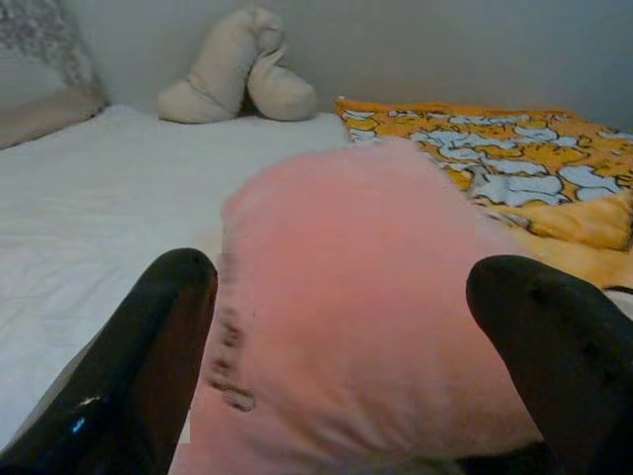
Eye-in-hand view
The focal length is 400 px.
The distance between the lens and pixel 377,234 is 253 mm.
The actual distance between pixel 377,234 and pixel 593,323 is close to 188 mm.
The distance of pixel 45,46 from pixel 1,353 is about 1010 mm.
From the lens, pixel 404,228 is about 255 mm away.
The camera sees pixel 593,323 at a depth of 66 mm.
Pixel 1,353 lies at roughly 344 mm from the camera.
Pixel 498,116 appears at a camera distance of 1173 mm.
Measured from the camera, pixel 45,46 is 1038 mm away.
